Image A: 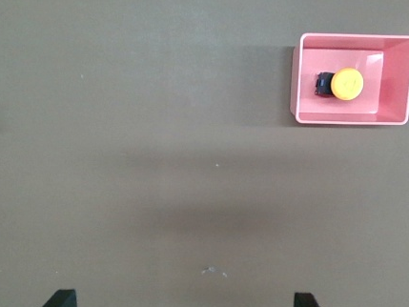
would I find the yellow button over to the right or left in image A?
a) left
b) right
b) right
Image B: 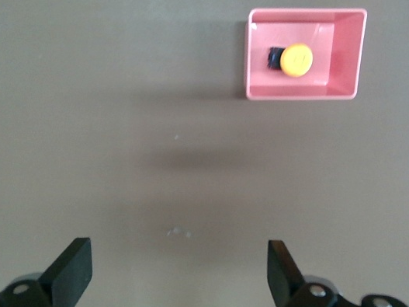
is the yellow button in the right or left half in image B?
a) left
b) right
b) right
